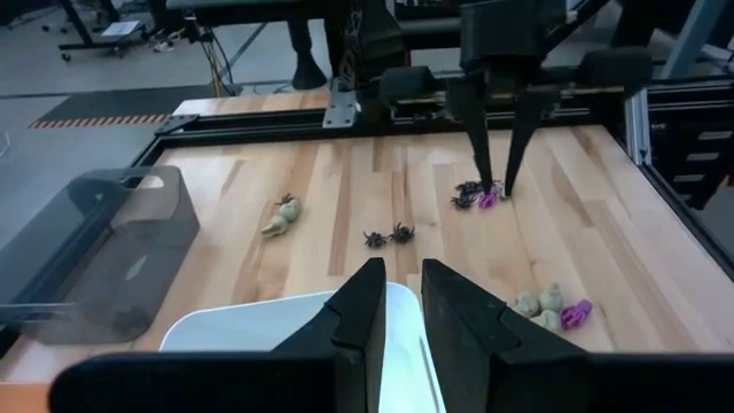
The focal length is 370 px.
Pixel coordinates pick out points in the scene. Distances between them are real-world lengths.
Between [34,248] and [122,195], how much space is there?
113mm

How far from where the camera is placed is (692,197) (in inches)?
25.64

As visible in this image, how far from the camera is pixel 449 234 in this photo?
437 mm

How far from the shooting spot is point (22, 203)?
6.692 feet

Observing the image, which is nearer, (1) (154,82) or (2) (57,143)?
(2) (57,143)

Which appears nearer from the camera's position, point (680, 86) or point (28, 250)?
point (28, 250)

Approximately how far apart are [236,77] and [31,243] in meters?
2.943

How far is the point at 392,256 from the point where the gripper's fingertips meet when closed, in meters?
0.314

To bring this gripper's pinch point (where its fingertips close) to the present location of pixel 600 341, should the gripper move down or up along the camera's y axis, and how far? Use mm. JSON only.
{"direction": "down", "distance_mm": 98}

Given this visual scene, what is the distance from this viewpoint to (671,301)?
1.146ft

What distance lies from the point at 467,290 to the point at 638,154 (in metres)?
0.551

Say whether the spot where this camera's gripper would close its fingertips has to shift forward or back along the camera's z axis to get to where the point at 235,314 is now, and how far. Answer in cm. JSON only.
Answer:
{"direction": "forward", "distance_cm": 18.8}

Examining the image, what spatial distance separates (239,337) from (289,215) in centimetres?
18.6

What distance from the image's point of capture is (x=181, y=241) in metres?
0.438

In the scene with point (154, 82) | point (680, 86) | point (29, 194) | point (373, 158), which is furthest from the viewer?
point (154, 82)

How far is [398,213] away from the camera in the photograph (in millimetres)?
471

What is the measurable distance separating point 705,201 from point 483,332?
0.828 m

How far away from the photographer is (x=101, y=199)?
0.487 m

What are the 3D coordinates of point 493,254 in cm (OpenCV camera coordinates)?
(13.7, 4.9, 41.0)

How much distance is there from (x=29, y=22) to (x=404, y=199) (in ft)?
21.763

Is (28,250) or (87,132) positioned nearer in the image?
(28,250)

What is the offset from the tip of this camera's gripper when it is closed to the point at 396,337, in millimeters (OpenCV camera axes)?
(13, 95, 222)

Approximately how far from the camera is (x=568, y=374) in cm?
4.1

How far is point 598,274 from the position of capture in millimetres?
379

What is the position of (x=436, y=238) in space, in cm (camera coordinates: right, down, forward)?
(7.7, 3.3, 43.5)

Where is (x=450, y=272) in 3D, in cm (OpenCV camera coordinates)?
(2.0, 1.6, 9.5)

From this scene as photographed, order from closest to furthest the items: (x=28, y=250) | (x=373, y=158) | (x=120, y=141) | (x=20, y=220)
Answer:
(x=28, y=250) < (x=373, y=158) < (x=20, y=220) < (x=120, y=141)
